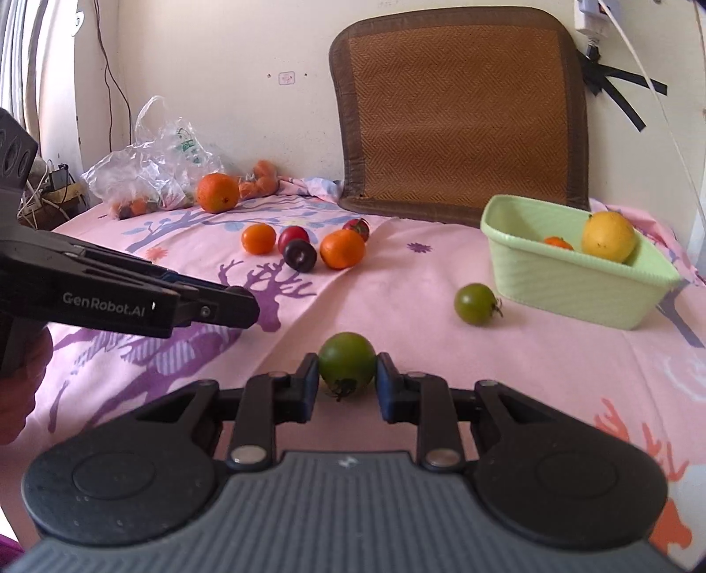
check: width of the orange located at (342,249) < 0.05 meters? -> yes
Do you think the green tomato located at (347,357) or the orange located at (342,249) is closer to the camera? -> That's the green tomato.
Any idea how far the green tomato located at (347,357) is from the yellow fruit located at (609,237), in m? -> Straight line: 0.274 meters.
